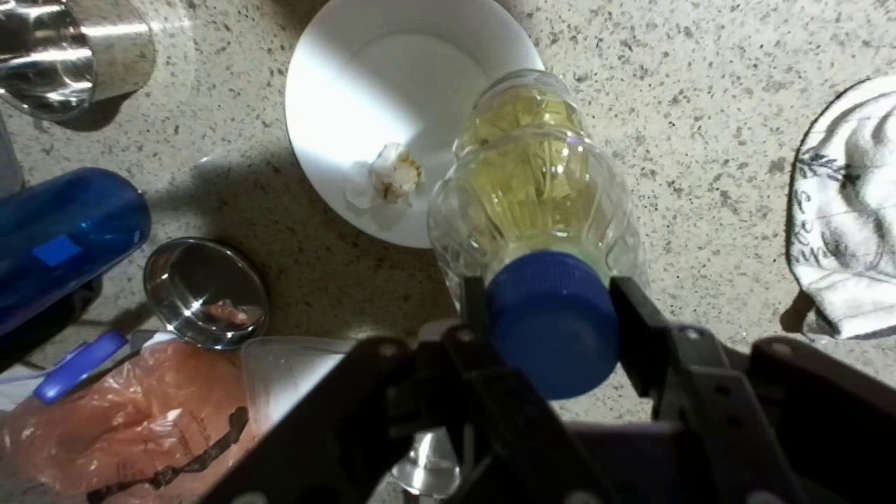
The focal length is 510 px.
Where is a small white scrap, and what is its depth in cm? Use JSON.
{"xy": [395, 173], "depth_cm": 42.6}
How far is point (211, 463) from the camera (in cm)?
51.8
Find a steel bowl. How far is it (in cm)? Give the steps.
Location: (206, 290)
Edge pixels: (176, 238), (237, 347)
Span in the image = √((237 - 176)² + (347 - 238)²) = 125 px
True span ≈ 13.0 cm
Distance = focal length × true span / span in the image = 510 × 13.0 / 125 = 53.0 cm
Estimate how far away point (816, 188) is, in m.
0.406
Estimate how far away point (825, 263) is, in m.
0.427
